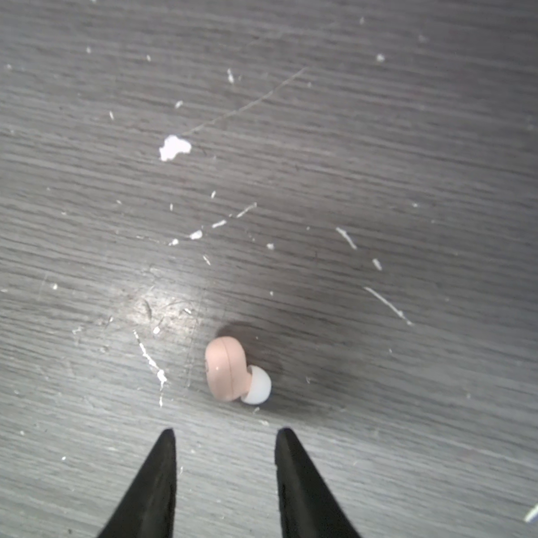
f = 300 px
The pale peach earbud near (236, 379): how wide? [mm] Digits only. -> 16
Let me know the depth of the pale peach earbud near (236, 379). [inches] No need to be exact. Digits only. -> 4
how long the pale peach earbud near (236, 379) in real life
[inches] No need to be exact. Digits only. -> 1
